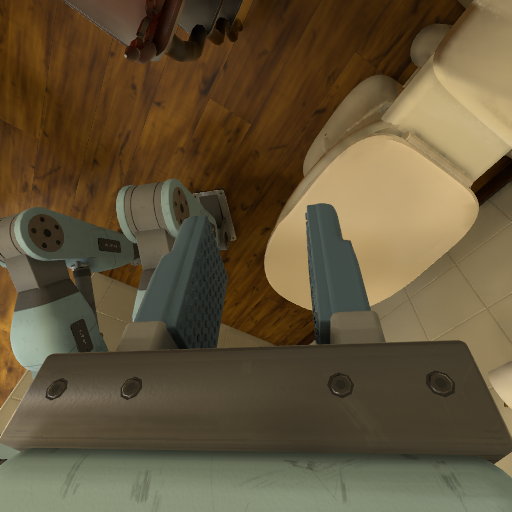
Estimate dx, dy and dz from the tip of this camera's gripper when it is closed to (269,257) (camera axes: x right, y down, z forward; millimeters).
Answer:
(30, 8, 617)

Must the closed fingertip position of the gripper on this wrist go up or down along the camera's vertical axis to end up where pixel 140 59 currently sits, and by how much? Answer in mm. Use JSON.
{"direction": "up", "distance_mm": 138}

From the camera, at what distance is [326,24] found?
814mm

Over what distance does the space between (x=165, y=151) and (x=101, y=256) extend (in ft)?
1.363

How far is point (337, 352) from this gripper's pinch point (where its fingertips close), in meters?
0.073

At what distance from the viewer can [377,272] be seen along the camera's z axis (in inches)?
29.91

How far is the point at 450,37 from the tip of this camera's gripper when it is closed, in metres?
0.524

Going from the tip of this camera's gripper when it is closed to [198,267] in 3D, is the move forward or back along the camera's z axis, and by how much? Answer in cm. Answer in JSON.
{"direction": "back", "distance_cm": 2.5}

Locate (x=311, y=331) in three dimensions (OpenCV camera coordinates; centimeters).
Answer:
(29.1, 39.5, 161.1)

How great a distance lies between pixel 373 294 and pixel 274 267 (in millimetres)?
275

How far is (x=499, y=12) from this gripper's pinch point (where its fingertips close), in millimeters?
439

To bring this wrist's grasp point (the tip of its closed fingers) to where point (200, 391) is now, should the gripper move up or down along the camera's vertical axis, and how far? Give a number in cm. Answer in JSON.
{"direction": "down", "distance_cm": 3.2}

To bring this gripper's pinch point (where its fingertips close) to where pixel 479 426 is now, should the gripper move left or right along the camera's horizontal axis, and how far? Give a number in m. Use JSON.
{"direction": "right", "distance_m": 0.034}

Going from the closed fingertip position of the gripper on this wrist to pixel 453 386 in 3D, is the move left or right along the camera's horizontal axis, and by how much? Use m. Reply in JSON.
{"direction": "right", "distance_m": 0.033}

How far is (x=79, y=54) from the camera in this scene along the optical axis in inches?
34.81

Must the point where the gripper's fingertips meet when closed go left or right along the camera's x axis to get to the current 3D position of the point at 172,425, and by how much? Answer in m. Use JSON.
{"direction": "left", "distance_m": 0.019}

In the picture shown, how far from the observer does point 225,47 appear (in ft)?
2.810

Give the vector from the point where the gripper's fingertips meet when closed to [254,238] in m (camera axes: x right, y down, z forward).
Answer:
(-0.009, -0.067, 1.128)

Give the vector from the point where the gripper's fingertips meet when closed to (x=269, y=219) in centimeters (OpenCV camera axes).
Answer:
(5.0, -13.8, 106.7)

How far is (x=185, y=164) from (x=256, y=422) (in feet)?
3.626
